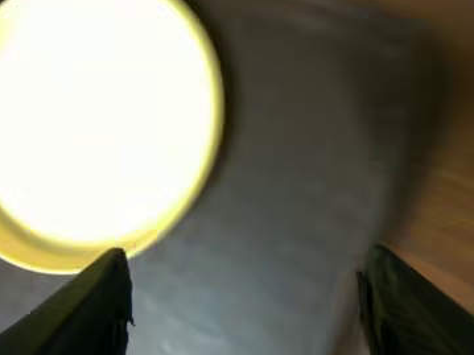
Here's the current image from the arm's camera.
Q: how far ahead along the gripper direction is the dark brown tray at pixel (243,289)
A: Looks like 0.11 meters.
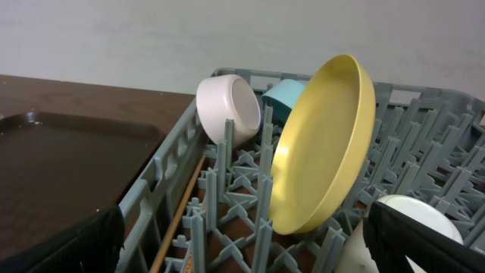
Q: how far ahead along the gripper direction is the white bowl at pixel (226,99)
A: Looks like 0.26 meters.
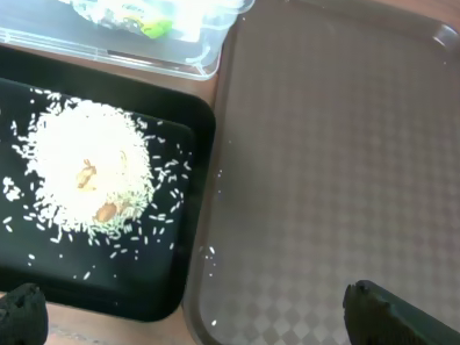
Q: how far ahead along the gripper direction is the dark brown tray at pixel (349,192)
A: Looks like 0.25 meters.
